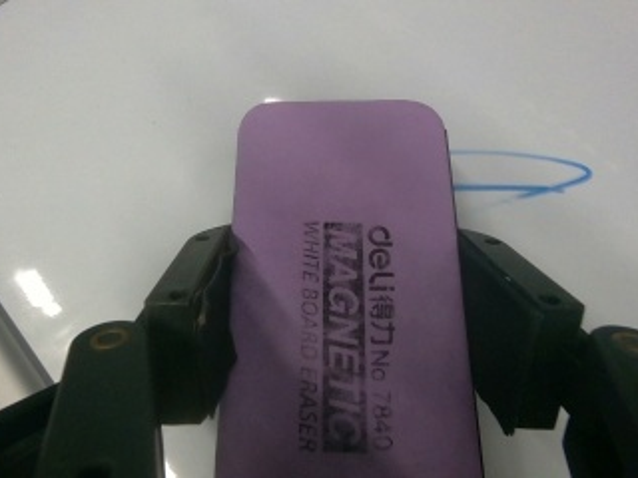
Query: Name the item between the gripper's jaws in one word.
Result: Eraser
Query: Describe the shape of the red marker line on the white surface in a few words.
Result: The line is blue, a narrow loop
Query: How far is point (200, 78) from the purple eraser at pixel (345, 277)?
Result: About 99 mm, straight-line.
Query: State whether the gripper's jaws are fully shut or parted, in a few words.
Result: Open, parted around an object
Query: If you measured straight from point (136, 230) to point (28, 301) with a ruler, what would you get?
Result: Roughly 36 mm in a straight line.
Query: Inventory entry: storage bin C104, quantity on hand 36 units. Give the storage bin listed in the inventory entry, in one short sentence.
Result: The storage bin listed is C104.
